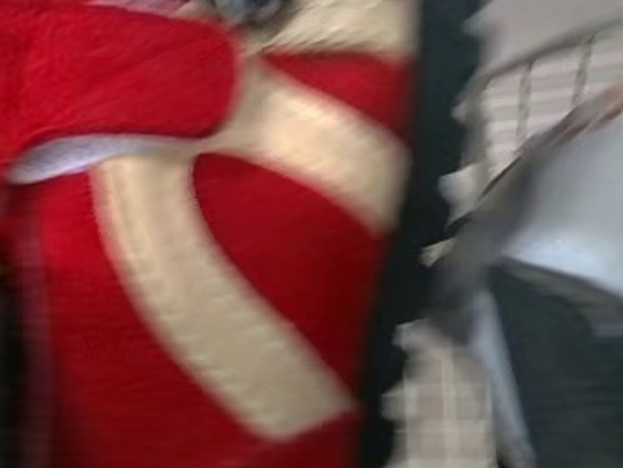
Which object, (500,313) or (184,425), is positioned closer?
(184,425)

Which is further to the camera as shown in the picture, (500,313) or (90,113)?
(500,313)

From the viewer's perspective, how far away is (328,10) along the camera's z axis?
0.306ft

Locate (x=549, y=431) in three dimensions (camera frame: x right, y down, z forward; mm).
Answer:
(28, 24, 94)

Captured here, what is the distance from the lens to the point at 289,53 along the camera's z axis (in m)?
0.09

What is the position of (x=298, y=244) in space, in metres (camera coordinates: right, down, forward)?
(-0.002, 0.001, 0.084)

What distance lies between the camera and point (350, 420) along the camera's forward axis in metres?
0.08

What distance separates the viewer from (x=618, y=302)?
9.1 cm

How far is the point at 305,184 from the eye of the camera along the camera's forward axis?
0.09 metres

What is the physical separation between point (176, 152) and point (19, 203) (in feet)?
0.06

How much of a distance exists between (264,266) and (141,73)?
2.6 centimetres

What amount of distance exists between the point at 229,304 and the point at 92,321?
1.5 centimetres

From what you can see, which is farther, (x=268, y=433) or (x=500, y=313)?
(x=500, y=313)

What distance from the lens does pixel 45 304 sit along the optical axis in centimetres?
7.7

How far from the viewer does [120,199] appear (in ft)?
0.25

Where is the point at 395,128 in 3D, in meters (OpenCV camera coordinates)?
(0.010, -0.013, 0.094)

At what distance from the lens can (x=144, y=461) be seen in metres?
0.08

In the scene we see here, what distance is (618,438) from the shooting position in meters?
0.08
